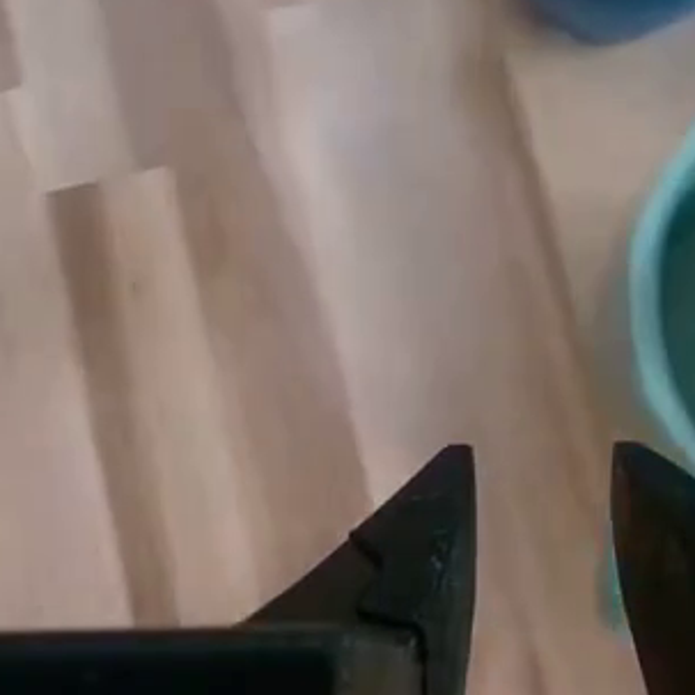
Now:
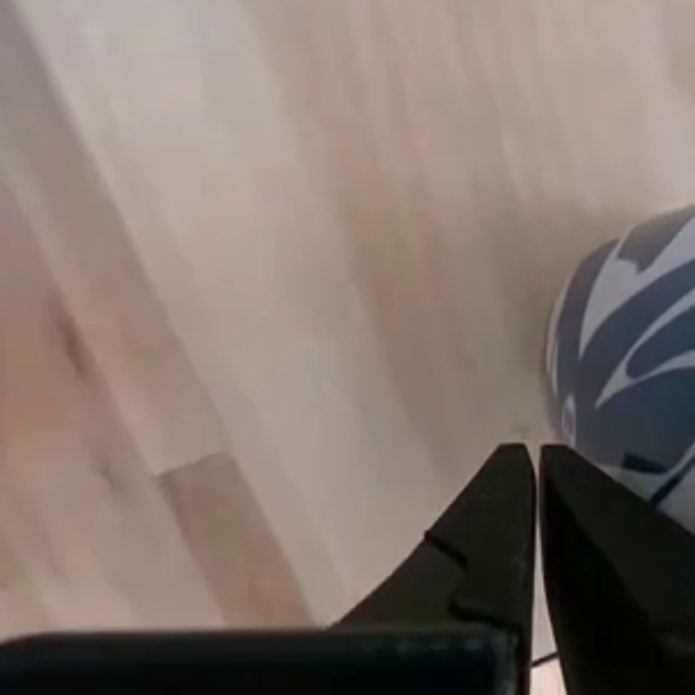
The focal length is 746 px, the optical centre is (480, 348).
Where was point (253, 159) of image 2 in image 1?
out of view
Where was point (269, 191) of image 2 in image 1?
out of view
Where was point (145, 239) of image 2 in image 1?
hidden
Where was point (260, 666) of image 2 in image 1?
on the gripper
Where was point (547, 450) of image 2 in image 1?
on the gripper
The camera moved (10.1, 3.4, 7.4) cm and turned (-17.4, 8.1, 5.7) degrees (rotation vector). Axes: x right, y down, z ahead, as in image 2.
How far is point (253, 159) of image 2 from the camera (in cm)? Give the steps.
In image 1: out of view, so can't triangulate
Depth: about 15.6 cm
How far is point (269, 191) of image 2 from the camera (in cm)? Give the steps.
In image 1: out of view, so can't triangulate
Depth: about 15.8 cm
